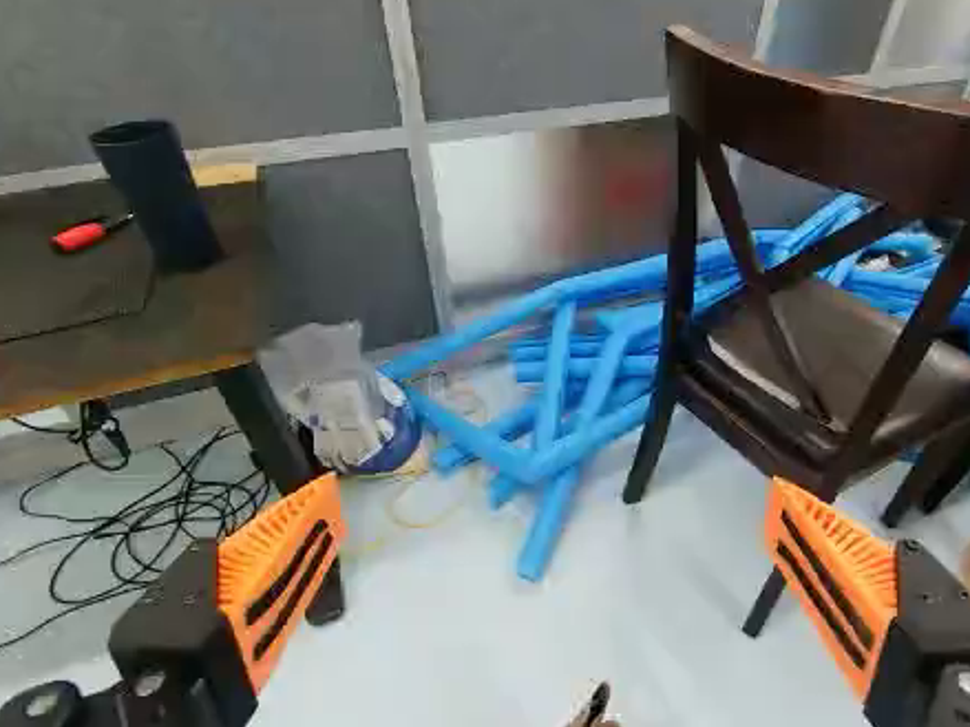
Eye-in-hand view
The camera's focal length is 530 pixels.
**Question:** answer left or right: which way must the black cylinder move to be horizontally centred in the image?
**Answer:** right

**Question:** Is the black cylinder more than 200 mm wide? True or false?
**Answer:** false

